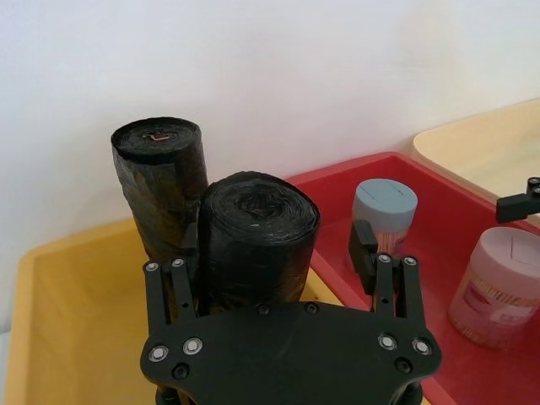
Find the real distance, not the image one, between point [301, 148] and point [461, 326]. Roughly 202 mm.
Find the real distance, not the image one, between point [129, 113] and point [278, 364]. I'd say 187 mm.
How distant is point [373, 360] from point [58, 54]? Best guess: 219 mm.
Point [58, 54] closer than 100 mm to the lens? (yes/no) No
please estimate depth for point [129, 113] Around 220 mm.
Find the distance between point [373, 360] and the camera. Depth: 103 mm.
